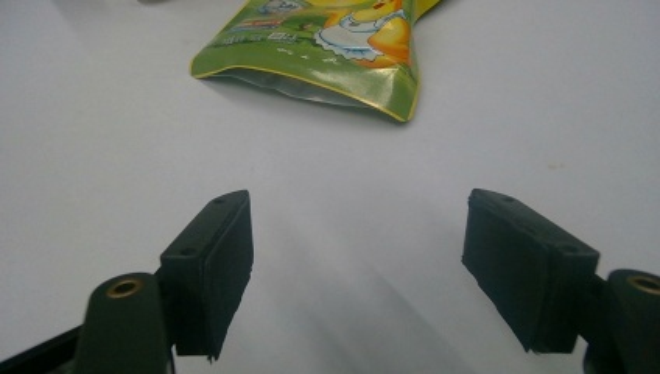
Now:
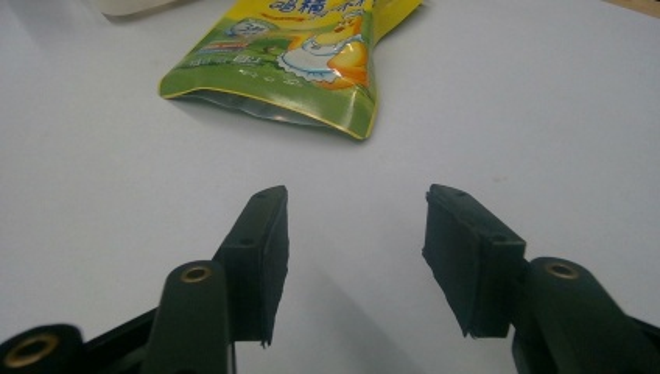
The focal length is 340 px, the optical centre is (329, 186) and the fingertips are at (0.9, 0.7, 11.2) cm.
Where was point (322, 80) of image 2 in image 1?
[363, 58]
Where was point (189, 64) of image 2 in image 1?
[221, 42]
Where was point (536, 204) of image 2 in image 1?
[596, 195]
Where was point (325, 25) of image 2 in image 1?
[362, 2]
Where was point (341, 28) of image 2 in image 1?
[381, 4]
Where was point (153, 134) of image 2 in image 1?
[185, 115]
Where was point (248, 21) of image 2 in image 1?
out of view
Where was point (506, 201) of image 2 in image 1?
[563, 191]
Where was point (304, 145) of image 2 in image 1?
[341, 127]
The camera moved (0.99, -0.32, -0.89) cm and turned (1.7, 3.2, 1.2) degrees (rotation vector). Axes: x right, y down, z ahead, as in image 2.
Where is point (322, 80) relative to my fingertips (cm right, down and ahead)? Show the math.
Match in image 1: (363, 58)
Lens distortion: small
Without the rotation = (363, 58) rotated by (-1.7, -3.2, -1.2) degrees = (341, 69)
Shift in x = 341 - 322 = 19 px
Pixels from centre = 341 - 329 = 12 px
Depth = (focal length × move right - pixels from centre × move ahead) / shift = (340 × 0.99 - 12 × (-0.89)) / 19 = (336.6 - (-10.68)) / 19 = 347.28 / 19 = 18.3 cm
Right of the camera = (x - centre x) × depth / focal length = (322 - 329) × 18.3 / 340 = -0.4 cm
Down from the camera = (y - centre y) × depth / focal length = (80 - 186) × 18.3 / 340 = -5.7 cm
Offset = (right, down, depth) - fingertips = (-0.4, -5.7, 18.3) - (0.9, 0.7, 11.2) = (-1.3, -6.4, 7.1) cm
Would the fingertips close on that exact spot? no
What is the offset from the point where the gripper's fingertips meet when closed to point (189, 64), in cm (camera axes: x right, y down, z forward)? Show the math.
Match in image 1: (221, 42)
Lens distortion: small
Without the rotation = (221, 42) rotated by (-1.7, -3.2, -1.2) degrees = (198, 54)
Shift in y = 54 - 64 = -10 px
Pixels from centre = 54 - 186 = -132 px
Depth = (focal length × move down - pixels from centre × move ahead) / shift = (340 × (-0.32) - (-132) × (-0.89)) / (-10) = (-108.8 - 117.48) / (-10) = -226.28 / (-10) = 22.6 cm
Right of the camera = (x - centre x) × depth / focal length = (189 - 329) × 22.6 / 340 = -9.3 cm
Down from the camera = (y - centre y) × depth / focal length = (64 - 186) × 22.6 / 340 = -8.1 cm
Offset = (right, down, depth) - fingertips = (-9.3, -8.1, 22.6) - (0.9, 0.7, 11.2) = (-10.2, -8.8, 11.4) cm
Would the fingertips close on that exact spot? no
